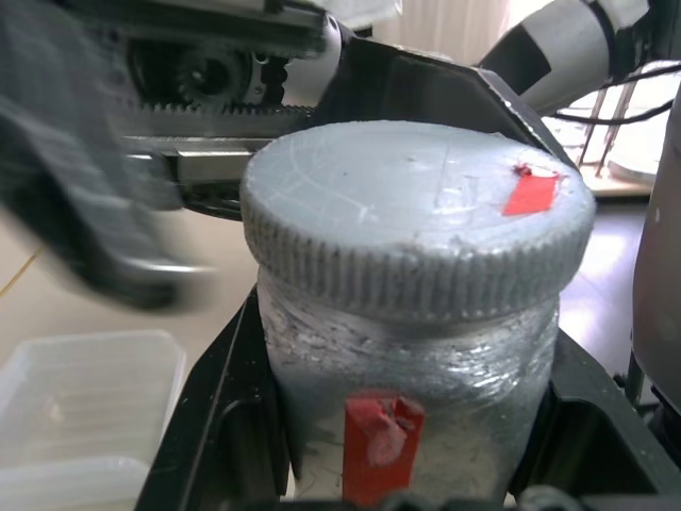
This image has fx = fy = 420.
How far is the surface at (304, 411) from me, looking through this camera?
Approximately 6.2cm.
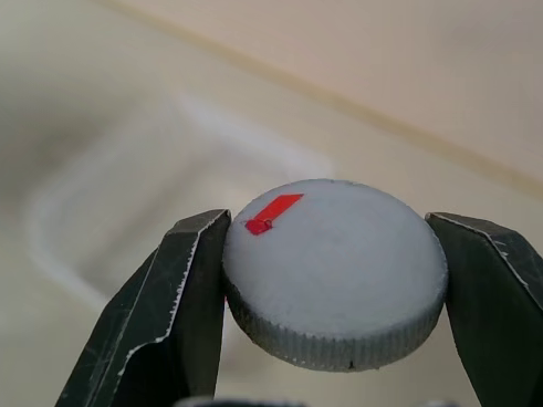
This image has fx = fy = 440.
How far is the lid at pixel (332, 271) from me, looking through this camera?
Approximately 8.3cm.
